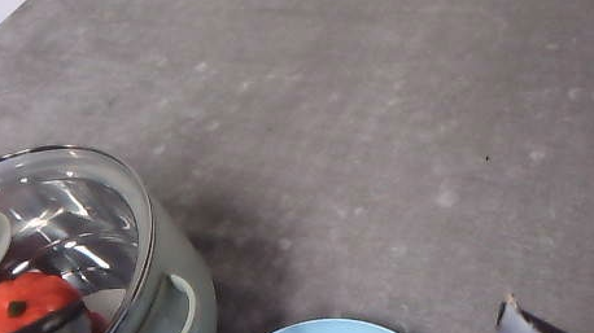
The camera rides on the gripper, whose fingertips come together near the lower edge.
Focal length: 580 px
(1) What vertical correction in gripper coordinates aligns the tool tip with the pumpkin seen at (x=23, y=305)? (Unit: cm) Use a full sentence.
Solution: The up/down offset of the pumpkin seen at (x=23, y=305) from the tool axis, in gripper coordinates, is 13.9 centimetres down.
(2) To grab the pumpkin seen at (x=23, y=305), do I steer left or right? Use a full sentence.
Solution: To reach the pumpkin seen at (x=23, y=305), the hand has to go left.
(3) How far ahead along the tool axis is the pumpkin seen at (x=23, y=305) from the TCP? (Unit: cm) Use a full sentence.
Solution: Along where the gripper points, the separation between its tips and the pumpkin seen at (x=23, y=305) is 23.7 centimetres.
